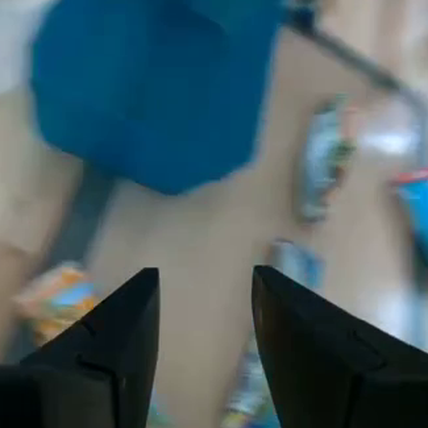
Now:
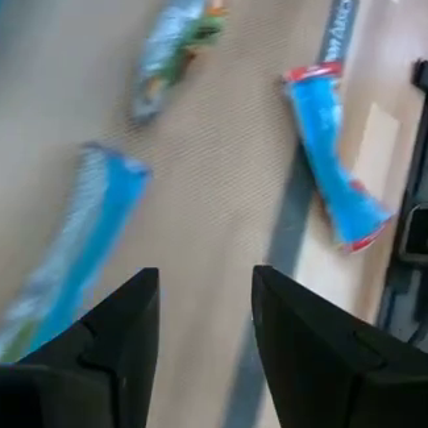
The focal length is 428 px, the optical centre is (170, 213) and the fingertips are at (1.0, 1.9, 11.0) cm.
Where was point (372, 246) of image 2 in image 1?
out of view
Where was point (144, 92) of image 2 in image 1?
[316, 198]
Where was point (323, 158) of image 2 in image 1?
out of view
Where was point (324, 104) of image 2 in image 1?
out of view
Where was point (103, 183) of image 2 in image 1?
[298, 268]
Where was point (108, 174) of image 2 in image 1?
[301, 261]
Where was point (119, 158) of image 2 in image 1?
[302, 248]
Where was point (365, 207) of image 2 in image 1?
out of view
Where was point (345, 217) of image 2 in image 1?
out of view
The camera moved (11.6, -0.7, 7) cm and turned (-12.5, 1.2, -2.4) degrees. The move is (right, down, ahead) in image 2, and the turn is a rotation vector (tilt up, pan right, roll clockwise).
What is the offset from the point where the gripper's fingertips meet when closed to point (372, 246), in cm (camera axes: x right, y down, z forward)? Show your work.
Same point in image 1: out of view, so can't triangulate
Depth by eye ≈ 32.5 cm
Right of the camera = (x − centre x) × depth ÷ focal length = (372 − 170) × 32.5 ÷ 428 = 15.3 cm
Down from the camera = (y − centre y) × depth ÷ focal length = (246 − 213) × 32.5 ÷ 428 = 2.5 cm
Offset = (right, down, depth) − fingertips = (15.3, 2.5, 32.5) − (1.0, 1.9, 11.0) = (14.3, 0.6, 21.5) cm
Between the fingers? no
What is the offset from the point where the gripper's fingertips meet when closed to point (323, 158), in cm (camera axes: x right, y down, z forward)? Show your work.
Same point in image 1: out of view, so can't triangulate
Depth by eye ≈ 28.7 cm
Right of the camera = (x − centre x) × depth ÷ focal length = (323 − 170) × 28.7 ÷ 428 = 10.3 cm
Down from the camera = (y − centre y) × depth ÷ focal length = (158 − 213) × 28.7 ÷ 428 = -3.7 cm
Offset = (right, down, depth) − fingertips = (10.3, -3.7, 28.7) − (1.0, 1.9, 11.0) = (9.3, -5.6, 17.7) cm
Between the fingers? no
